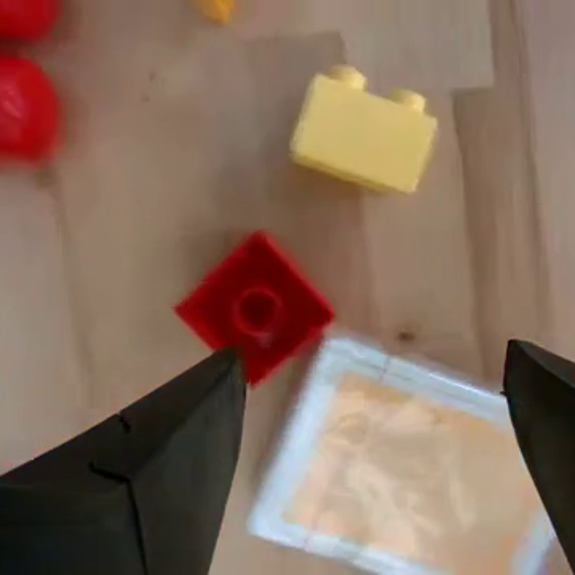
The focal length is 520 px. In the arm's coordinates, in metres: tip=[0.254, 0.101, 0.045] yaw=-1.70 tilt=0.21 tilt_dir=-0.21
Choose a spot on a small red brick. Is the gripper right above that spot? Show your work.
Small red brick: pixel (253, 310)
Spot straight below the gripper: (369, 318)
Offset right in the picture ≈ -0.033 m
Offset up in the picture ≈ 0.007 m
Picture right, in the arm's axes = (cos(yaw), sin(yaw)) = (cos(-1.70), sin(-1.70)) = (-0.129, -0.992)
Picture up, in the arm's axes = (-sin(yaw), cos(yaw)) = (0.992, -0.129)
Move = offset right · picture right + offset up · picture up = -0.033 · (-0.129, -0.992) + 0.007 · (0.992, -0.129) = (0.011, 0.032) m
Target = tip + move = (0.254, 0.101) + (0.011, 0.032) = (0.265, 0.133) m
Length of the move = √(0.011² + 0.032²) = 0.034 m
Lined up (within 0.02 m)? 0.034 ≥ 0.02, so no
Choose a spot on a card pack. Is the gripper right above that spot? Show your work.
Card pack: pixel (396, 463)
Spot straight below the gripper: (369, 318)
Offset right in the picture ≈ 0.007 m
Offset up in the picture ≈ -0.040 m
Picture right, in the arm's axes = (cos(yaw), sin(yaw)) = (cos(-1.70), sin(-1.70)) = (-0.129, -0.992)
Picture up, in the arm's axes = (-sin(yaw), cos(yaw)) = (0.992, -0.129)
Move = offset right · picture right + offset up · picture up = 0.007 · (-0.129, -0.992) + (-0.040) · (0.992, -0.129) = (-0.041, -0.002) m
Target = tip + move = (0.254, 0.101) + (-0.041, -0.002) = (0.213, 0.099) m
Length of the move = √((-0.041)² + (-0.002)²) = 0.041 m
Lined up (within 0.02 m)? 0.041 ≥ 0.02, so no
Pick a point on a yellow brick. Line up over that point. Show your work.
Yellow brick: pixel (364, 133)
Spot straight below the gripper: (369, 318)
Offset right in the picture ≈ -0.004 m
Offset up in the picture ≈ 0.052 m
Picture right, in the arm's axes = (cos(yaw), sin(yaw)) = (cos(-1.70), sin(-1.70)) = (-0.129, -0.992)
Picture up, in the arm's axes = (-sin(yaw), cos(yaw)) = (0.992, -0.129)
Move = offset right · picture right + offset up · picture up = -0.004 · (-0.129, -0.992) + 0.052 · (0.992, -0.129) = (0.052, -0.003) m
Target = tip + move = (0.254, 0.101) + (0.052, -0.003) = (0.306, 0.098) m
Length of the move = √(0.052² + (-0.003)²) = 0.052 m
Already lined up (within 0.02 m)? 0.052 ≥ 0.02, so no
